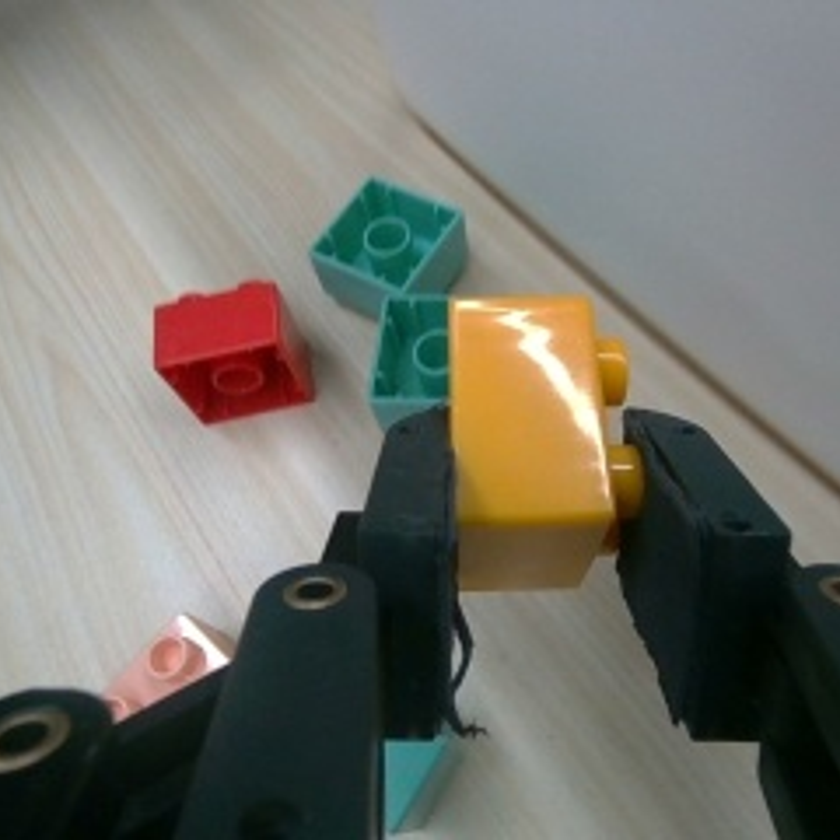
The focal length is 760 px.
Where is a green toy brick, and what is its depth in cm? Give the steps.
Pixel: (390, 246)
Endpoints: (333, 222), (452, 282)
Size in the image = sqrt((452 - 333)^2 + (282 - 222)^2) = 133 px
Physical size: about 3.7 cm
Depth = focal length * physical size / size in the image = 760 * 3.7 / 133 = 21.1 cm
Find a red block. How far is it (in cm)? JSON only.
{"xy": [232, 348], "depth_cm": 18.3}
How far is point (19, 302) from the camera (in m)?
0.236
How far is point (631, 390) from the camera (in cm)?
20.4
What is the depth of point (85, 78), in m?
0.283
